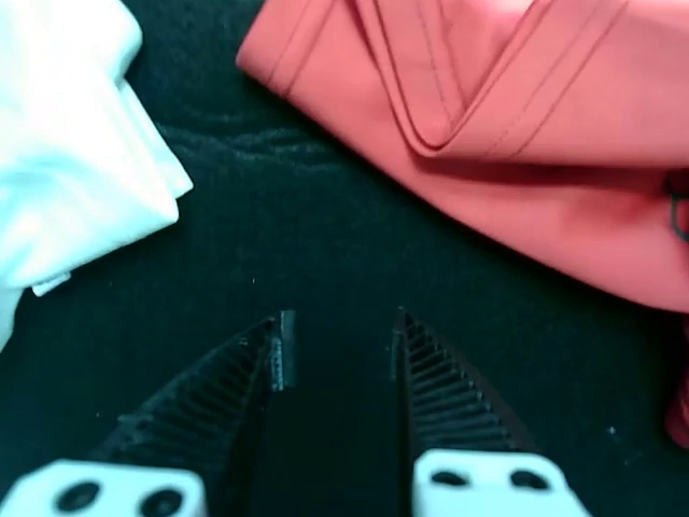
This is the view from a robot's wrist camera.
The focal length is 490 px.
Q: Depth ordering question: pixel (261,25) in front of pixel (318,264) relative to the camera?
A: Yes.
Q: Camera-to-pixel (504,70) range?
A: Its depth is about 13.5 centimeters.
Q: Which of the two, pixel (334,442) or pixel (42,239), is further from the camera?
A: The more distant is pixel (334,442).
Q: Estimate depth: pixel (95,21).
A: Somewhere near 14.6 centimeters.
